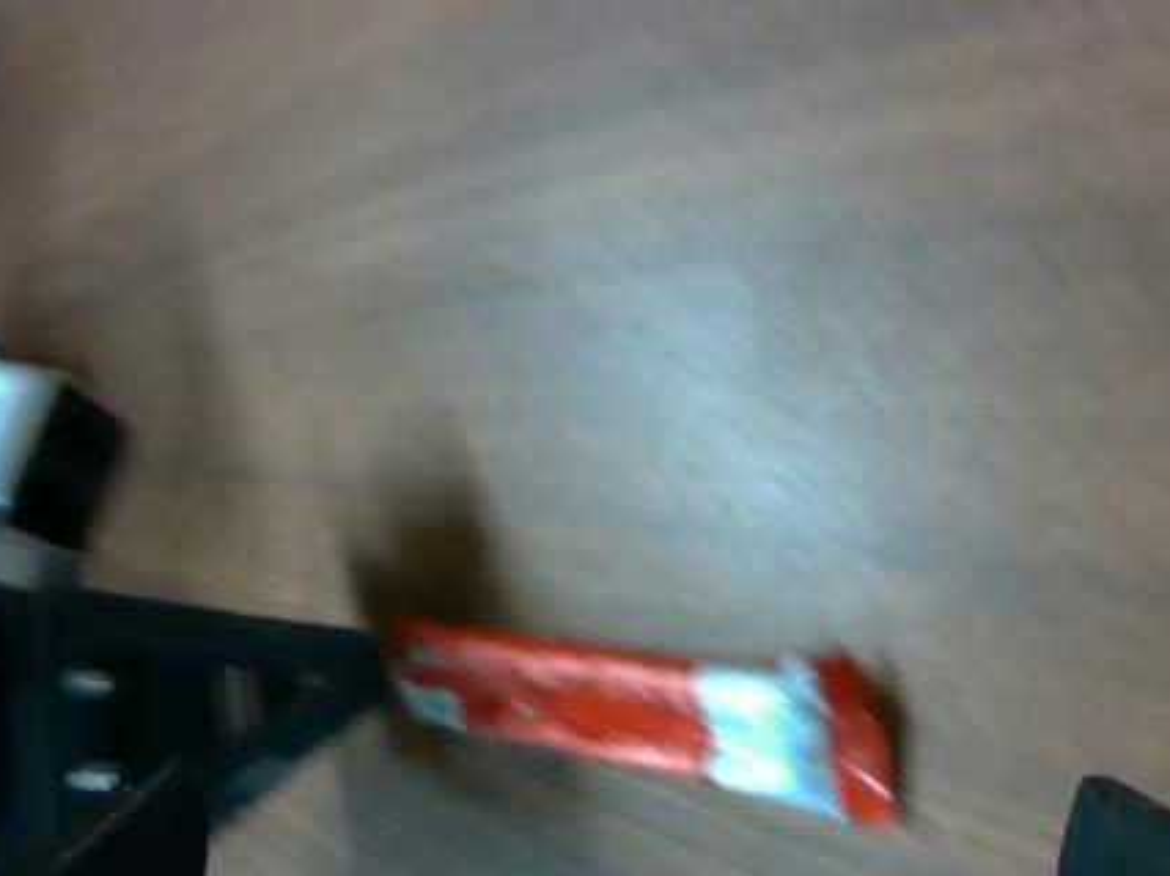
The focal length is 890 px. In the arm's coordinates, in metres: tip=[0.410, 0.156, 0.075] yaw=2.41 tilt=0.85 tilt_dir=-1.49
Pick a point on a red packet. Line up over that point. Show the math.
Red packet: pixel (762, 729)
Where the gripper would land: (938, 728)
Error right in the image ≈ -0.028 m
Error up in the image ≈ -0.001 m
Image right, in the arm's axes = (cos(yaw), sin(yaw)) = (cos(2.41), sin(2.41)) = (-0.744, 0.668)
Image up, in the arm's axes = (-sin(yaw), cos(yaw)) = (-0.668, -0.744)
Move = error right × image right + error up × image up = -0.028 × (-0.744, 0.668) + (-0.001) × (-0.668, -0.744) = (0.021, -0.018) m
Goal = tip + move = (0.410, 0.156) + (0.021, -0.018) = (0.431, 0.138) m
Distance to move = √(0.021² + (-0.018)²) = 0.028 m
Lined up already (within 0.02 m)? 0.028 ≥ 0.02, so no
